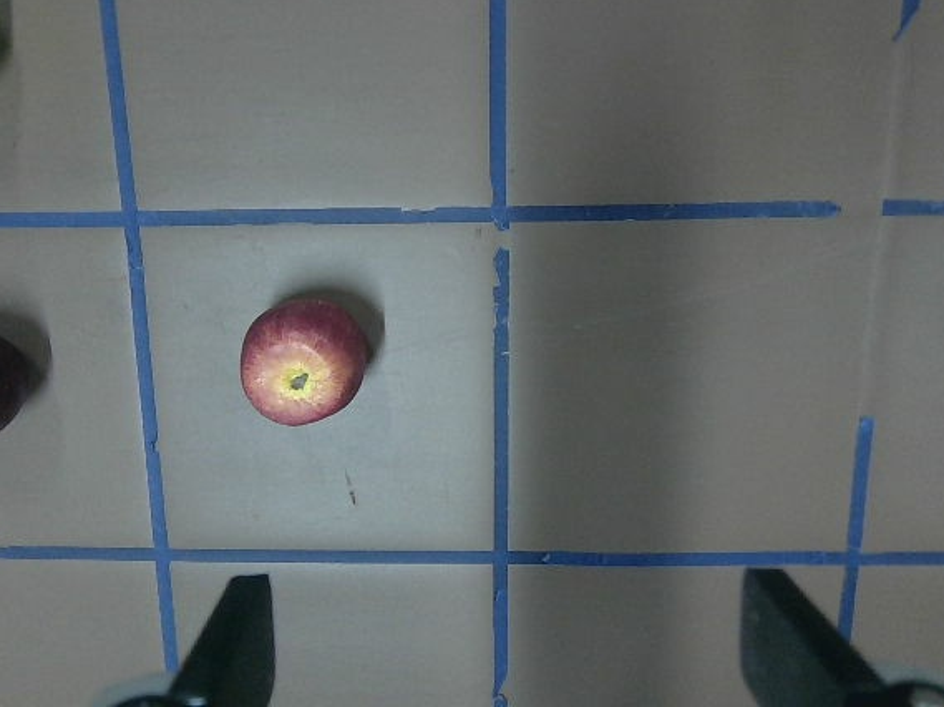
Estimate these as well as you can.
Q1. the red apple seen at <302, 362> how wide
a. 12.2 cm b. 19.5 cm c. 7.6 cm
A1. c. 7.6 cm

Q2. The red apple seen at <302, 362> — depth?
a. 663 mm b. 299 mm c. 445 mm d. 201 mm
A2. c. 445 mm

